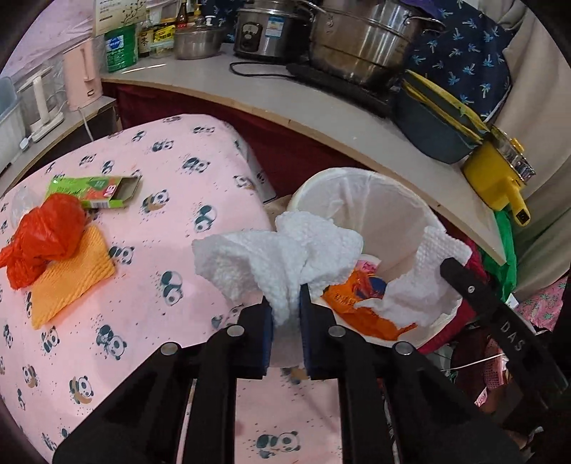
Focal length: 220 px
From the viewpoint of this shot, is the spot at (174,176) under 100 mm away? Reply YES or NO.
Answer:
NO
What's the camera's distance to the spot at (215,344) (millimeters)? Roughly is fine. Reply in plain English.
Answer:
From the lens, the spot at (215,344) is about 66 mm away.
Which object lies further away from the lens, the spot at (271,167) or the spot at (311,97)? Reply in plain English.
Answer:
Out of the spot at (271,167) and the spot at (311,97), the one further from the camera is the spot at (271,167).
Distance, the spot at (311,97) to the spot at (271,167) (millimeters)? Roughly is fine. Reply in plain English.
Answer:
The 3D distance between the spot at (311,97) and the spot at (271,167) comes to 195 mm.
